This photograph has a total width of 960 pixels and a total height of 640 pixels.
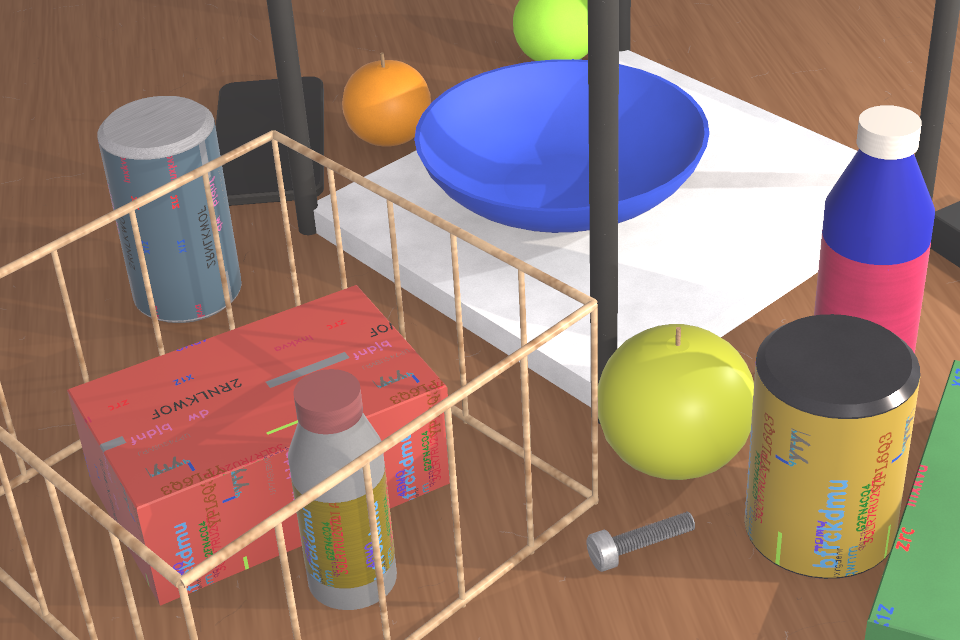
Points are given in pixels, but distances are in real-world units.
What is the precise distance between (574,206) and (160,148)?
263 millimetres

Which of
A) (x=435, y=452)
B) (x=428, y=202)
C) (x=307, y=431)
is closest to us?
(x=307, y=431)

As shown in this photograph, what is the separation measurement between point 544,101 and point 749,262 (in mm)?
200

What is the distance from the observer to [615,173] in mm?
785

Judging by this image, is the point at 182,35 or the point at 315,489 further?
the point at 182,35

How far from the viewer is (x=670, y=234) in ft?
3.25

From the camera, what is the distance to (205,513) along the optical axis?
77.2cm

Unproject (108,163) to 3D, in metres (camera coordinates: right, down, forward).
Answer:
(-0.209, -0.088, 0.911)

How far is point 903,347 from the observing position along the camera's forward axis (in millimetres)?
746

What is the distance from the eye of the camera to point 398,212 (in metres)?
1.02

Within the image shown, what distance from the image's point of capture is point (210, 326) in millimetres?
967

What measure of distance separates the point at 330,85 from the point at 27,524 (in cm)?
46.7

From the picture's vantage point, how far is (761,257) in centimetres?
96.5

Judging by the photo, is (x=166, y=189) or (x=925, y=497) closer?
(x=925, y=497)

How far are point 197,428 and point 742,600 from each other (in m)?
0.28

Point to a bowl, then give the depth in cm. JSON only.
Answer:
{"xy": [545, 143], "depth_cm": 107.1}

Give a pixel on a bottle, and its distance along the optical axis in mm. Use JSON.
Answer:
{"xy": [878, 228], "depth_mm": 804}

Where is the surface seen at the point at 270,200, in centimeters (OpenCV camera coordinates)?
(-13.8, -7.9, 106.9)

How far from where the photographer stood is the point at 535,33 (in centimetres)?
116.6
